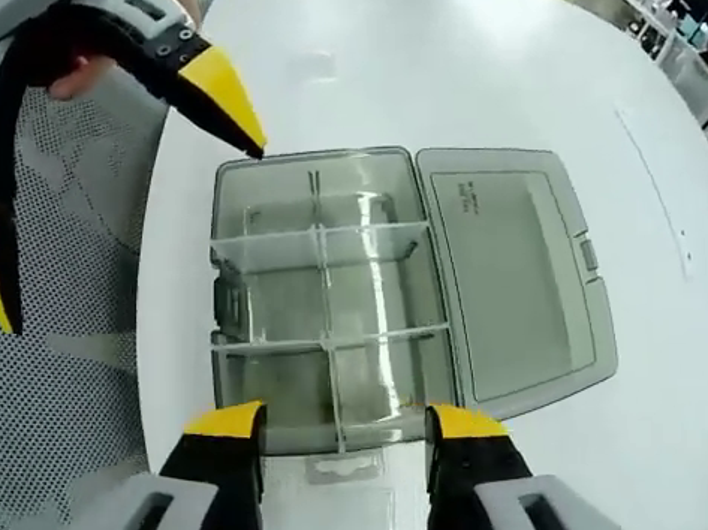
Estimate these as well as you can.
Given 17 inches, is the spot at (367, 382) nearer the camera than that?
Yep
Given 6 inches, is the round white table @ (430, 38) nearer the camera than that?
Nope
Given 14 inches, is the spot at (129, 469) nearer the camera than that?
Yep
Given 4.5 inches, is the spot at (482, 306) nearer the camera than that?
Nope
Given 7.3 inches, is the spot at (566, 68) nearer the camera than that?
Nope
